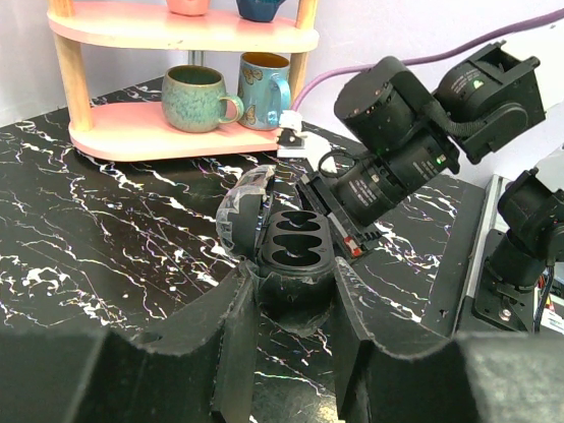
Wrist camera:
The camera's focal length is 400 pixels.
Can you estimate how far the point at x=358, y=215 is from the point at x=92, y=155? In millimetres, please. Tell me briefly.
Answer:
Looks like 431 mm.
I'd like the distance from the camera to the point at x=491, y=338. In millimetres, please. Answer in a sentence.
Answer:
That's 33 mm.
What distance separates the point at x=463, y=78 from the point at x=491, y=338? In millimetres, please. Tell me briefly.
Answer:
~358 mm
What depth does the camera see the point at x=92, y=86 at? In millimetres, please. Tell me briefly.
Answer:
Around 786 mm.
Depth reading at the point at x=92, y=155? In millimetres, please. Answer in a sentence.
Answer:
It's about 605 mm away.
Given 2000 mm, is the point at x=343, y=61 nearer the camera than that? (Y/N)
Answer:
Y
